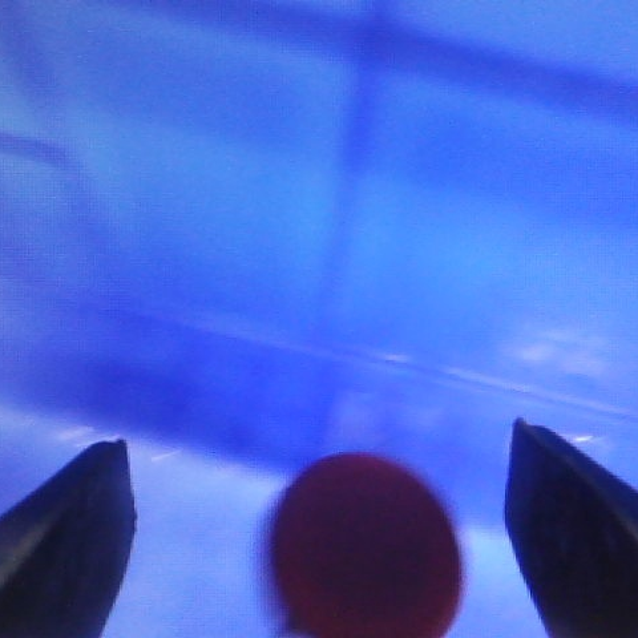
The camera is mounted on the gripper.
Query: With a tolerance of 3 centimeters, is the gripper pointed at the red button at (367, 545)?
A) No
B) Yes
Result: B
